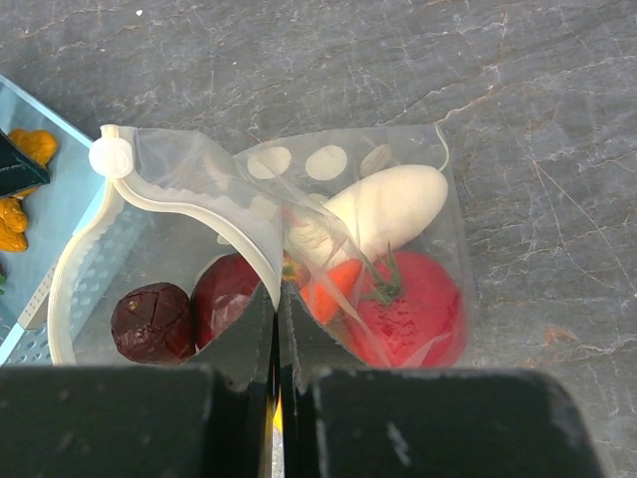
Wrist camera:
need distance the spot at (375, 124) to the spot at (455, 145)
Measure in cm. 6.3 centimeters
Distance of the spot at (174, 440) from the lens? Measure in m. 0.030 meters
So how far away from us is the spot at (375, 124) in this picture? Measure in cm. 34.9 centimeters
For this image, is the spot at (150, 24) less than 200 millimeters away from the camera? no
